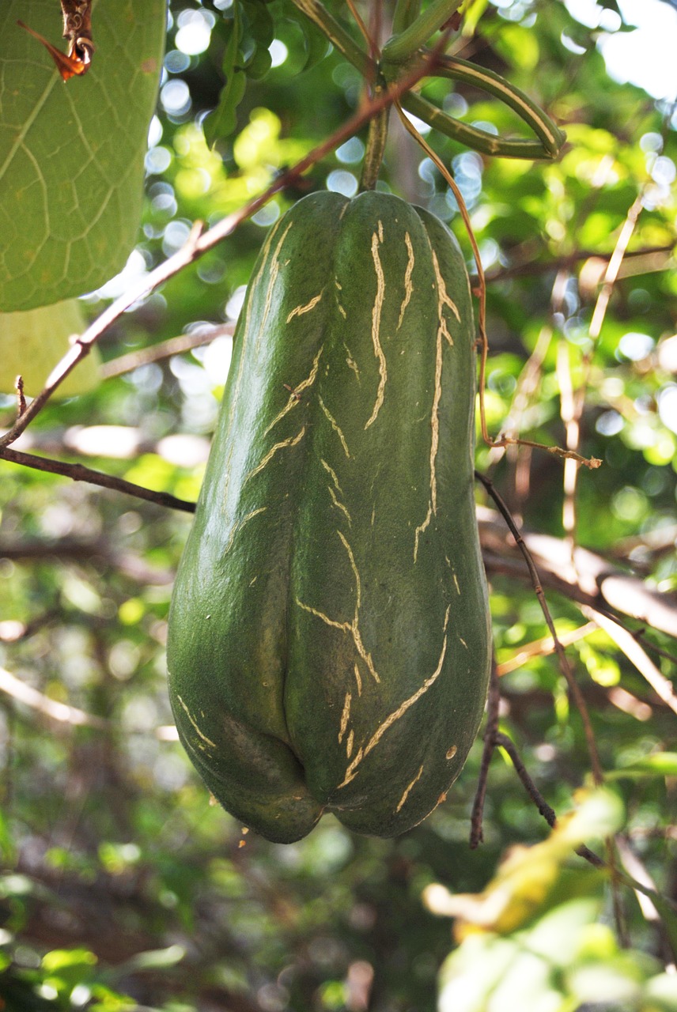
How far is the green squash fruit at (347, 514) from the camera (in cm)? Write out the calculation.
Endpoints: (307, 195), (302, 837)
True size ≈ 11.8 cm
Size in pixels = √((307 - 302)² + (837 - 195)²) = 642 px
Focal length ≈ 1840 px
Distance = focal length · true size / size in pixels = 1840 · 11.8 / 642 = 33.8 cm
